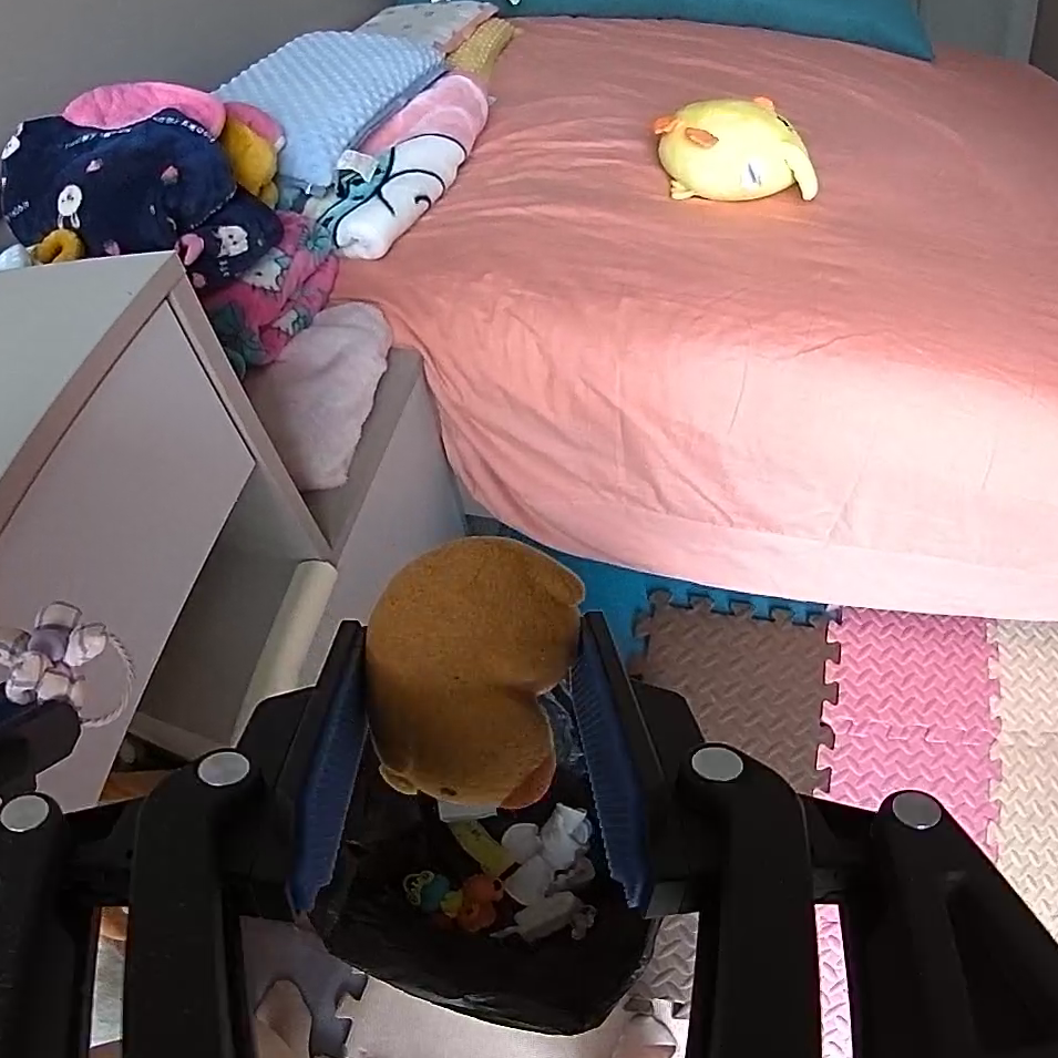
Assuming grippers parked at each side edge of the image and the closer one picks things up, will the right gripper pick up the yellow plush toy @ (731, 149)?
Yes
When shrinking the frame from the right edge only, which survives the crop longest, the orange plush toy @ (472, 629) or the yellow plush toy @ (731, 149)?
The orange plush toy
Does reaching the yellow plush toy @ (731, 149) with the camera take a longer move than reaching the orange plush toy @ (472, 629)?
Yes
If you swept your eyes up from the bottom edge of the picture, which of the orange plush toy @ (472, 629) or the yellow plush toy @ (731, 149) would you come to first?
The orange plush toy
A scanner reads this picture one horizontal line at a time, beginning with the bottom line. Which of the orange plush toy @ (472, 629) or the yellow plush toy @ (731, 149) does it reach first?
The orange plush toy
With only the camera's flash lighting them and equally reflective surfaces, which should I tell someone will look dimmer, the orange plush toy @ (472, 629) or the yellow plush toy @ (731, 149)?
The yellow plush toy
